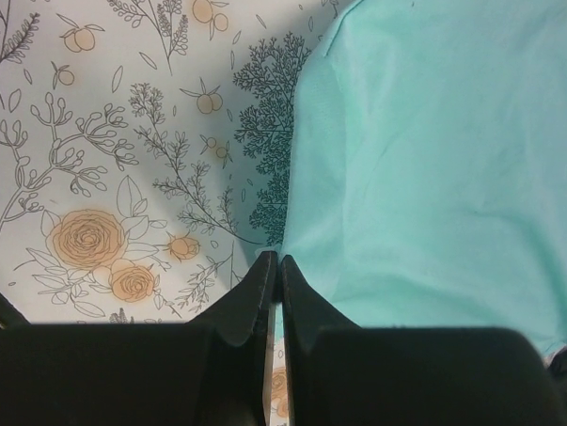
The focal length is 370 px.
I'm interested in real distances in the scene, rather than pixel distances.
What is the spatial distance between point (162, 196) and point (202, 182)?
0.026 metres

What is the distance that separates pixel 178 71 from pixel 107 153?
0.059 m

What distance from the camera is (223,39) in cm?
20.2

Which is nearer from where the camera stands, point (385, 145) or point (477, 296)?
point (385, 145)

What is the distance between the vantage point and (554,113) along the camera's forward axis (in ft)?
1.135

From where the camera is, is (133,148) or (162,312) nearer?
(133,148)

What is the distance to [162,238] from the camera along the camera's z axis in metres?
0.231

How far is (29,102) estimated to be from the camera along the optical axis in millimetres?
175

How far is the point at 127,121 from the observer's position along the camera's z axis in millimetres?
197

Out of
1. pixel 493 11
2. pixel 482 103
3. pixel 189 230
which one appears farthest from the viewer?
pixel 482 103

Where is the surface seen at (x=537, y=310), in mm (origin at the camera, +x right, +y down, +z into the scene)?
(344, 132, 496)

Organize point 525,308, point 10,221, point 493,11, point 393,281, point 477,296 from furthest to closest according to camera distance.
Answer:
point 525,308 → point 477,296 → point 393,281 → point 493,11 → point 10,221

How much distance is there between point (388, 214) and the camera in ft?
1.019

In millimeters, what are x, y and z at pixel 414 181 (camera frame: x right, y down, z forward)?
(109, -26, 308)

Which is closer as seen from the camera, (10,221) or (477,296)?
(10,221)

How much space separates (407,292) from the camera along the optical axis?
1.167ft

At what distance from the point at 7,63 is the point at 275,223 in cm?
17.3

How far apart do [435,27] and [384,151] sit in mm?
92

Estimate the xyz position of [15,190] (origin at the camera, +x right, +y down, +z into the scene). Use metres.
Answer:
(-0.138, -0.012, 0.187)

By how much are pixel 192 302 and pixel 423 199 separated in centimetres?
20.9

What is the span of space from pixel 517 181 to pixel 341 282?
208 mm

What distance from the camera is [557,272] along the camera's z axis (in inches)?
18.28

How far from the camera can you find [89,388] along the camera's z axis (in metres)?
0.029
